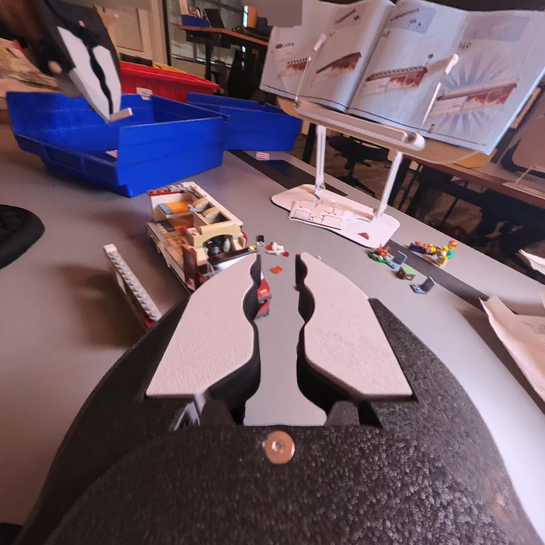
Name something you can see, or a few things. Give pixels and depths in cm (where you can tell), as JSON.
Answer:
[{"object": "blue bin", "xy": [162, 143], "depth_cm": 40.7}, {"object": "brick vehicle", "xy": [194, 229]}, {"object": "open instruction booklet", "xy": [416, 69], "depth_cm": 30.3}, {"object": "white stand", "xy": [352, 220], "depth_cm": 46.1}]

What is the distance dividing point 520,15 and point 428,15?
89 millimetres

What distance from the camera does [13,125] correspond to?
0.388 metres

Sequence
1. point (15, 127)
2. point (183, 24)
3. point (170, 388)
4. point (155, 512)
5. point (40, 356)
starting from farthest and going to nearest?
point (183, 24), point (15, 127), point (40, 356), point (170, 388), point (155, 512)

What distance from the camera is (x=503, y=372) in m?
0.243

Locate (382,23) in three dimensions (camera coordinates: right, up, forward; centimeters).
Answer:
(14.3, 32.1, 31.8)

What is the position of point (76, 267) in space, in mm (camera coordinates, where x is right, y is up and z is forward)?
(-202, 5, 265)

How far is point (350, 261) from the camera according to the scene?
14.15 inches

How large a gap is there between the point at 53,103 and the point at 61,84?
132 mm

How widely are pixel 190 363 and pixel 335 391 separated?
0.041 m

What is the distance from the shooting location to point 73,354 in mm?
194

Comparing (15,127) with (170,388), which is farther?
(15,127)

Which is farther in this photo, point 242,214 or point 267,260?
point 242,214

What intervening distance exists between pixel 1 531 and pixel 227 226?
216mm

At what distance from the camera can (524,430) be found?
20.0 centimetres

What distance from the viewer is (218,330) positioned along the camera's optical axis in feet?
0.268

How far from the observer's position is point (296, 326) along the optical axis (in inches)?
9.83

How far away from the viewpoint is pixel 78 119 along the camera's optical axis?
46.8 centimetres
